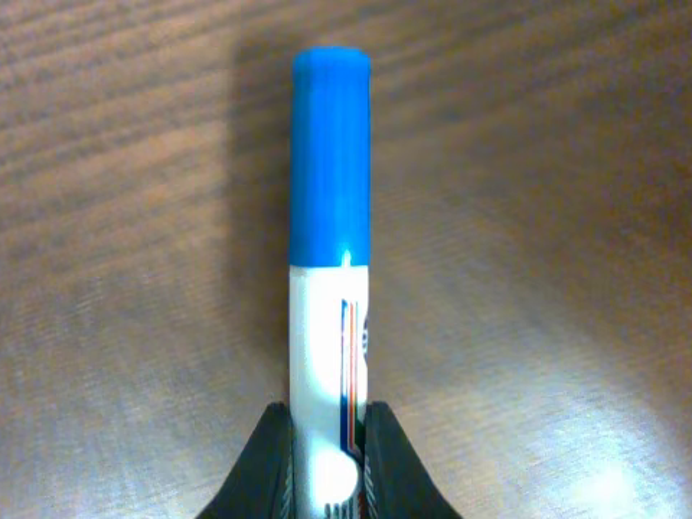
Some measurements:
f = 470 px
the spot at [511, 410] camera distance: 0.108 meters
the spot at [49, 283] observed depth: 0.097 meters
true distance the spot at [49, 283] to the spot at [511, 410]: 0.106 meters
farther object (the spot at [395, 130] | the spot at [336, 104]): the spot at [395, 130]
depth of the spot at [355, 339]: 0.081 meters
